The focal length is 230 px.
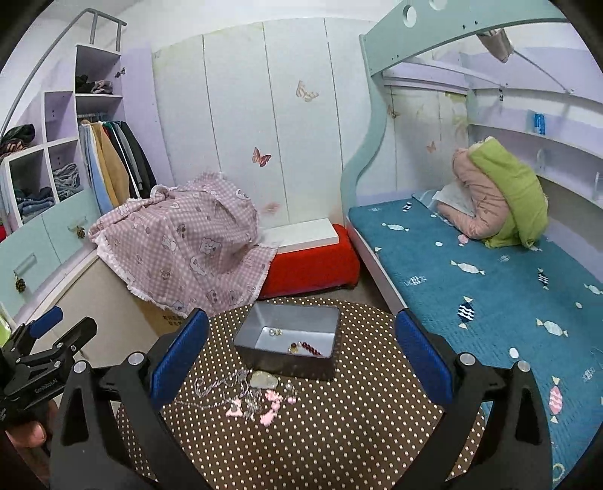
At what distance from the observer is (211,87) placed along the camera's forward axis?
1.140 meters

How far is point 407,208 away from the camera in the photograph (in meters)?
1.445

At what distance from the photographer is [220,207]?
3.770 ft

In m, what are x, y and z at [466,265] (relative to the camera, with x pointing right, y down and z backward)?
(0.747, 0.089, -0.859)

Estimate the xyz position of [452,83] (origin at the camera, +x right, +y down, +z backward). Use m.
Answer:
(1.126, -1.213, -1.137)

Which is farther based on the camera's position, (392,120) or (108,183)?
(392,120)

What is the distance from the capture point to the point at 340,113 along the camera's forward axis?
1302 millimetres

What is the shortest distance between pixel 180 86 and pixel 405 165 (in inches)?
64.64

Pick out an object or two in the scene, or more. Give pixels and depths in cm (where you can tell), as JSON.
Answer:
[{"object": "pale stone pendant", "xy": [264, 379], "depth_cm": 30.1}, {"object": "dark red bead bracelet", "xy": [307, 348]}, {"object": "grey metal tin", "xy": [290, 341], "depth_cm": 37.1}, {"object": "red bench", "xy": [313, 264], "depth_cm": 137.0}, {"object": "pink checked blanket", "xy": [188, 248], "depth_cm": 84.0}, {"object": "round table", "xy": [339, 433], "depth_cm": 21.8}]

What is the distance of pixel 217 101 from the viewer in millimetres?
1190

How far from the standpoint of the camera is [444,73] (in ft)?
3.624

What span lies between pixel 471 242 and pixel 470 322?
583mm

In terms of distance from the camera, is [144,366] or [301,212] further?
[301,212]

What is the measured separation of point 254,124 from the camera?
1.298 metres

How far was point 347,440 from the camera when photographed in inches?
8.17

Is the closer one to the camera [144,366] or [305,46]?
[144,366]

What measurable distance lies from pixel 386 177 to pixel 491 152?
0.778 meters

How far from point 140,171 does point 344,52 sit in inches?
58.45
